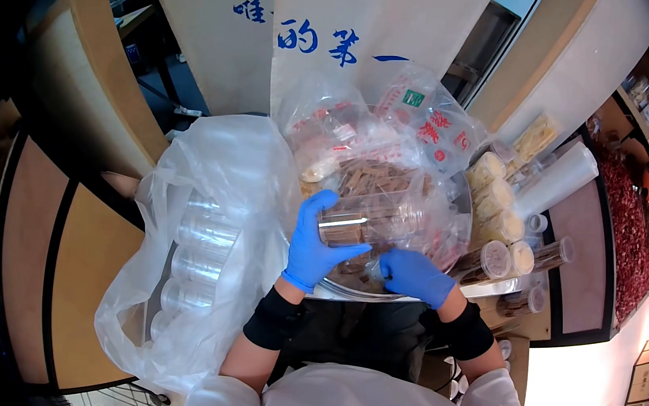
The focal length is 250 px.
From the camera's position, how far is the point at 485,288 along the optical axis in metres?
0.49

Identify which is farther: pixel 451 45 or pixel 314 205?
pixel 451 45

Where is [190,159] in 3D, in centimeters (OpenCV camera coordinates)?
(-21.3, -6.9, 34.2)

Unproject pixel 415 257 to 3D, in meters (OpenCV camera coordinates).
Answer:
(0.154, 0.093, 0.392)

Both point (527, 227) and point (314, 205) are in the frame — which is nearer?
point (314, 205)

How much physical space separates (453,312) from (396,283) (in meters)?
0.11

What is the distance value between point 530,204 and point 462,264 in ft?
1.17

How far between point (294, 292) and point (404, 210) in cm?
24.8

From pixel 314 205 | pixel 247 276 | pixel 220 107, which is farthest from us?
pixel 220 107

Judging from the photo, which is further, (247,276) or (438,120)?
(438,120)

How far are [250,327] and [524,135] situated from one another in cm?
74.5

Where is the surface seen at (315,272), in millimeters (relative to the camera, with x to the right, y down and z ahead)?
(-14, 103, 352)

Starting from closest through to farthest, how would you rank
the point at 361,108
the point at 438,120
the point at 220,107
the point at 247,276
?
the point at 247,276 → the point at 438,120 → the point at 361,108 → the point at 220,107

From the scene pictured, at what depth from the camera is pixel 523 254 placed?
14.75 inches

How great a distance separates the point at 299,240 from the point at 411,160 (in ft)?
1.26

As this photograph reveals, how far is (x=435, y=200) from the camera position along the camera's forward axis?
1.629 ft

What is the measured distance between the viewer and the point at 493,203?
44.3 cm

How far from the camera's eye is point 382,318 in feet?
1.76

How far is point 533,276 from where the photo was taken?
500 mm

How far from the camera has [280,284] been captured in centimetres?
36.0

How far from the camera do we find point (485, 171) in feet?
1.55

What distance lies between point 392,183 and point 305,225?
0.27 metres

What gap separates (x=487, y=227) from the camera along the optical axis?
1.511 feet
